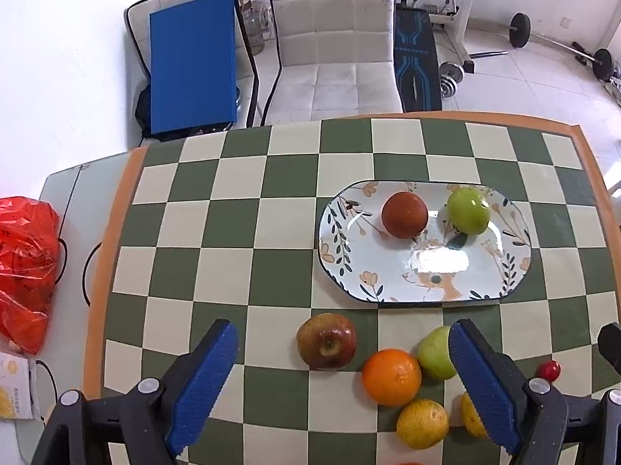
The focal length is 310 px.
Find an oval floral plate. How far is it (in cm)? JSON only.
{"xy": [511, 267], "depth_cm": 35.8}
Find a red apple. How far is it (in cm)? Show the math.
Pixel: (325, 341)
Opposite edges: (296, 342), (356, 340)
Size in pixels = sqrt((356 - 296)^2 + (342 - 340)^2) = 60 px
Real size: about 6.2 cm
Depth = focal length * real size / size in pixels = 310 * 6.2 / 60 = 32.0 cm
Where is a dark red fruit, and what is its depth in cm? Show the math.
Pixel: (404, 215)
Opposite edges: (389, 234), (420, 196)
Size in pixels = sqrt((420 - 389)^2 + (234 - 196)^2) = 49 px
Real size: about 5.8 cm
Depth = focal length * real size / size in pixels = 310 * 5.8 / 49 = 36.7 cm
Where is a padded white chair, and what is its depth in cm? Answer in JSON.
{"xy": [334, 42], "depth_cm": 90.5}
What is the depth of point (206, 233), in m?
0.410
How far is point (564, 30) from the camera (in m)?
1.600
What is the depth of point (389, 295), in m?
0.350
